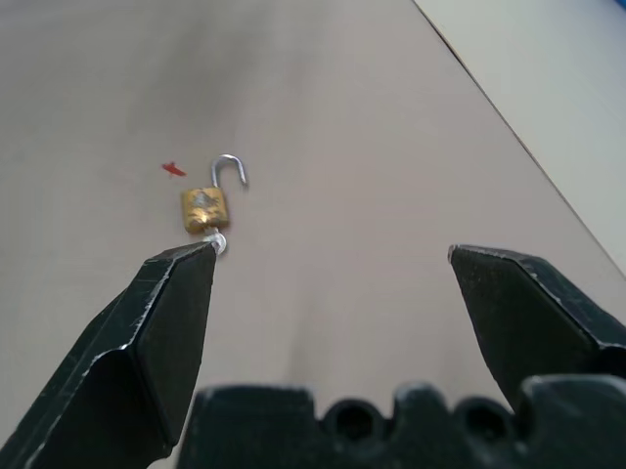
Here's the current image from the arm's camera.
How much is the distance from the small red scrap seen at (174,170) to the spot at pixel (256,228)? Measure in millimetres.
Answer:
64 mm
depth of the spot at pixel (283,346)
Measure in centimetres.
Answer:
18.3 cm
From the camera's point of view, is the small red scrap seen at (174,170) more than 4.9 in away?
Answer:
Yep
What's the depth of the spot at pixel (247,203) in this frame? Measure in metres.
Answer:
0.223 m
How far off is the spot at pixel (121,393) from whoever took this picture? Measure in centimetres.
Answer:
5.9 cm
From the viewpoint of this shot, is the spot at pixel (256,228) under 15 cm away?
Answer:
Nope
